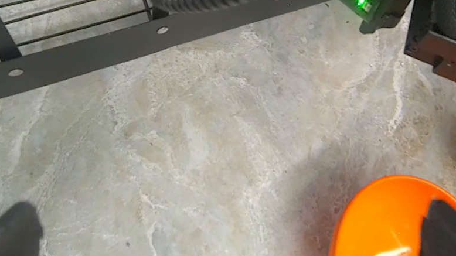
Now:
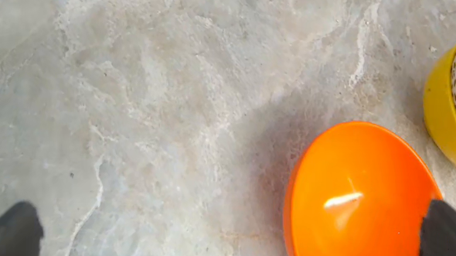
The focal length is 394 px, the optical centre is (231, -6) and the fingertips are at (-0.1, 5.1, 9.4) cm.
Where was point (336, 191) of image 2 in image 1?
[382, 246]
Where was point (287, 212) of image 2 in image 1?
out of view
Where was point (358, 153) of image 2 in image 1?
[400, 206]
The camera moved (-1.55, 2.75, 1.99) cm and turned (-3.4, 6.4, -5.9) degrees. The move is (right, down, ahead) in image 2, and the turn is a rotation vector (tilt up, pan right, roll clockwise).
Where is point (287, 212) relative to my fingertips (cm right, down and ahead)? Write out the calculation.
In image 1: out of view, so can't triangulate
Depth by eye ≈ 23.0 cm
Right of the camera ≈ 3.3 cm
Down from the camera ≈ 11.9 cm
From the fingertips = (right, down, depth) - fingertips = (3.3, 11.9, 23.0) - (-0.1, 5.1, 9.4) = (3.4, 6.8, 13.6) cm
Between the fingers? no
